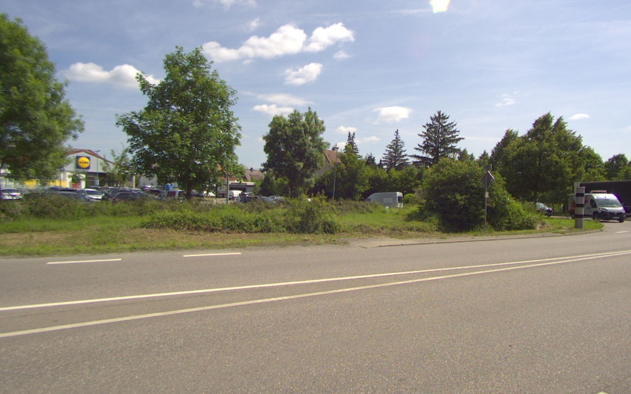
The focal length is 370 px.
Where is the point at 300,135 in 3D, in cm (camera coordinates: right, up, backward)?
(-124, 485, -3049)

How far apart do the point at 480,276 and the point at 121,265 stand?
742 centimetres

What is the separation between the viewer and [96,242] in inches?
473

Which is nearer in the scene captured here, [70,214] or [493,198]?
[70,214]

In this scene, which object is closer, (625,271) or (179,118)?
(625,271)

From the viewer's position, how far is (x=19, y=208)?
44.3 feet

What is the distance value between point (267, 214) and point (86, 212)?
25.4ft

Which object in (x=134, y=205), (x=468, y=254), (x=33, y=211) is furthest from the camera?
(x=134, y=205)

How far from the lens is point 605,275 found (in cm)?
794

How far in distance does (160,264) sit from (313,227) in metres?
10.1

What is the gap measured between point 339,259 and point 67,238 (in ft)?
30.0

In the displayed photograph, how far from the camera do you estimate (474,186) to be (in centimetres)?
2383

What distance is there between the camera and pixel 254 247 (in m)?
11.2

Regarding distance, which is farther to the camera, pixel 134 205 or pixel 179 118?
pixel 179 118

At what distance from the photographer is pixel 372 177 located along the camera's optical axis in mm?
54595

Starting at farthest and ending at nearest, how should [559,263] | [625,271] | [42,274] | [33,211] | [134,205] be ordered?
[134,205]
[33,211]
[559,263]
[625,271]
[42,274]

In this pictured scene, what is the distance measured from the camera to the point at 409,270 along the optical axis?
808 centimetres

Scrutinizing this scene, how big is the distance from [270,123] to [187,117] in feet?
34.7

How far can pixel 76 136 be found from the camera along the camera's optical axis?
16.5 metres

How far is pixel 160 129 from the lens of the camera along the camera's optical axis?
20.3 meters

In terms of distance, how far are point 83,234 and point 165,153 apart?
8.34 metres

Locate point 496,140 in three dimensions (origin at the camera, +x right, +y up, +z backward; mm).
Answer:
(20828, 6230, -43523)

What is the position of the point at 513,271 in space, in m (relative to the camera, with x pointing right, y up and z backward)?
(4.26, -1.55, -8.08)
